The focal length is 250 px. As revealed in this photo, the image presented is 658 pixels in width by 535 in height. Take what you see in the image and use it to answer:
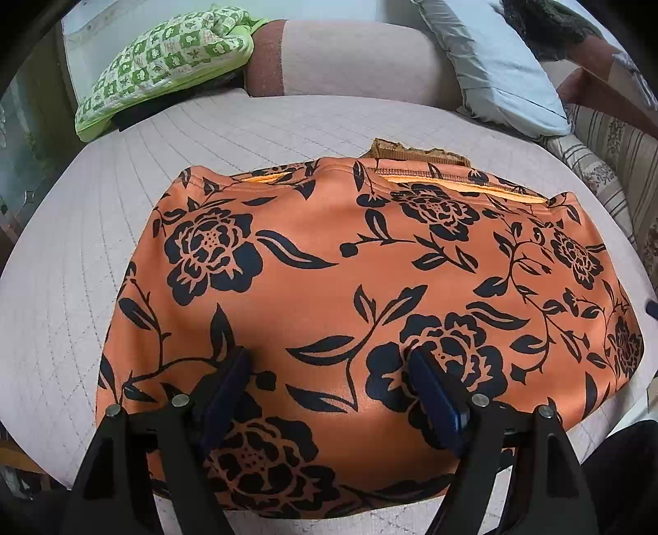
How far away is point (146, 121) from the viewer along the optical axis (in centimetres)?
42.6

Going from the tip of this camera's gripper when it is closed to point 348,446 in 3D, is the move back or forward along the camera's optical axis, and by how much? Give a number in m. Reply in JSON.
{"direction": "back", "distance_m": 0.040}

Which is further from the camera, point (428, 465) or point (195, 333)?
point (195, 333)

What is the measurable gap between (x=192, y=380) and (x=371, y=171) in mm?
201

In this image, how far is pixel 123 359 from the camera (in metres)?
0.097

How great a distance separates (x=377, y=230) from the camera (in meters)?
0.162

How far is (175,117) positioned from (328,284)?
57.9 centimetres

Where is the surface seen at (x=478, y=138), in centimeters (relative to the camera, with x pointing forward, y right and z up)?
(37.2, 29.6, 28.3)

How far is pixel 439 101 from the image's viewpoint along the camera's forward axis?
42.4 centimetres

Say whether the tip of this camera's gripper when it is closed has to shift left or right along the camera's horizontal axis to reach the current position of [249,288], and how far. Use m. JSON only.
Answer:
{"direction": "left", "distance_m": 0.042}

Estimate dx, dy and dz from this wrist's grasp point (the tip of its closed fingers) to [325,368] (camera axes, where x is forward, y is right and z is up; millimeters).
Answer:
(-19, -1, -4)

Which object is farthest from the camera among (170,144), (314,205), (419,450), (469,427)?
(170,144)

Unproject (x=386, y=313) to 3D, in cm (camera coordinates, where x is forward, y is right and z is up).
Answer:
(12.8, 3.0, -1.6)

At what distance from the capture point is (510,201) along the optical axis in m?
0.203

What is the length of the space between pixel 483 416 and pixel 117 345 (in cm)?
16.9

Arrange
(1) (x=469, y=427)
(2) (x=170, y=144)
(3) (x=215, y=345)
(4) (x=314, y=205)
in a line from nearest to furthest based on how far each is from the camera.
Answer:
1. (1) (x=469, y=427)
2. (3) (x=215, y=345)
3. (4) (x=314, y=205)
4. (2) (x=170, y=144)

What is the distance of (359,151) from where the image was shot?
0.967ft

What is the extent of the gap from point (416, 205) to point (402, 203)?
11 millimetres

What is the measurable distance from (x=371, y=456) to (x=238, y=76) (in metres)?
0.706

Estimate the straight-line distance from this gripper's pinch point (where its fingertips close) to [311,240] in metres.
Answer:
0.066

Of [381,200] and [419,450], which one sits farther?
[381,200]

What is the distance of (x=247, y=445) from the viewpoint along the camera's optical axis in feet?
0.294

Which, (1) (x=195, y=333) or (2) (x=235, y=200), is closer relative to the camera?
(1) (x=195, y=333)

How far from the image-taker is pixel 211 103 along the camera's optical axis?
42.9 cm

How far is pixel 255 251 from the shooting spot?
14.3 cm

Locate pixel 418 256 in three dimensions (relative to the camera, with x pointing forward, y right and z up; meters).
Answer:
(0.152, 0.057, 0.017)

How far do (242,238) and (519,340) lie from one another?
17.5 centimetres
